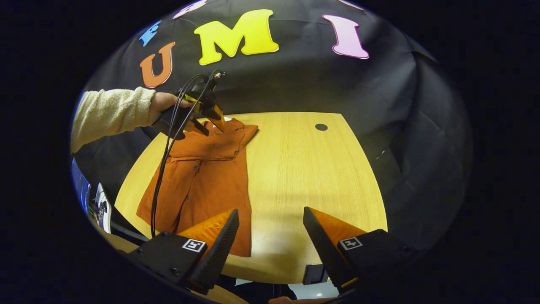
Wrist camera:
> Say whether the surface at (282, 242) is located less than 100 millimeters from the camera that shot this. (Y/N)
N.
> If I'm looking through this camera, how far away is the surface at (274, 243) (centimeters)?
24.6 centimeters.
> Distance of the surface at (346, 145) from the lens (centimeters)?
I'd estimate 46.0 centimeters.
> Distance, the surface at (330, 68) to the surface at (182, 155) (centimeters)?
Approximately 73.2 centimeters.
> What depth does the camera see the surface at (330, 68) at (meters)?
Roughly 0.422 meters from the viewpoint.
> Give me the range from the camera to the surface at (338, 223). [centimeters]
Its depth is about 10.0 centimeters.
